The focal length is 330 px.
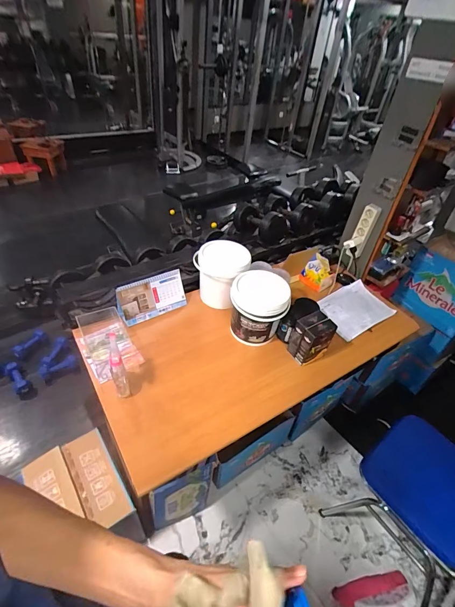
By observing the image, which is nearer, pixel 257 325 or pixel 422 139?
pixel 257 325

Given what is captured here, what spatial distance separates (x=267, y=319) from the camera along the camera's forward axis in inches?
41.79

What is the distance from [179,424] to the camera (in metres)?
0.948

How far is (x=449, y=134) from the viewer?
50.17 inches

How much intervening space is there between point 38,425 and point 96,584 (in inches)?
72.99

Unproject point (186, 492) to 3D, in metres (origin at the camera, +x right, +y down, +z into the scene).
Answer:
(-0.163, 0.759, 1.311)

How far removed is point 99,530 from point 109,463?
107.1 centimetres

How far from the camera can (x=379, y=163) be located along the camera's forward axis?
143.4 cm

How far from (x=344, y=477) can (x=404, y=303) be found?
3.485 ft

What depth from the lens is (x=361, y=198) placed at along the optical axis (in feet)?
5.151

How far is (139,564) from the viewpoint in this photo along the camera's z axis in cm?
30.3

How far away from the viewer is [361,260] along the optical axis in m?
1.658

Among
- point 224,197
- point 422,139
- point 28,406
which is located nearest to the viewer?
point 422,139

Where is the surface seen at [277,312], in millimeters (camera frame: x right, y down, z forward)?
(164, 31, 1061)

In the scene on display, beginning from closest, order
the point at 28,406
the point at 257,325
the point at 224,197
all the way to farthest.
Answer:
the point at 257,325
the point at 28,406
the point at 224,197

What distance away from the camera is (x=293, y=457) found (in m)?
1.771

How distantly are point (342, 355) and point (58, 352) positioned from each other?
1.800 meters

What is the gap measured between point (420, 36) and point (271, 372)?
3.910ft

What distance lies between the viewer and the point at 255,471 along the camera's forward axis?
1669 millimetres

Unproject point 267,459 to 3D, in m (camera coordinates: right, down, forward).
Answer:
(0.208, 0.821, 1.717)

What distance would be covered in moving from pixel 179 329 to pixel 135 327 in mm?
166

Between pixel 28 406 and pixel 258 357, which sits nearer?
pixel 258 357
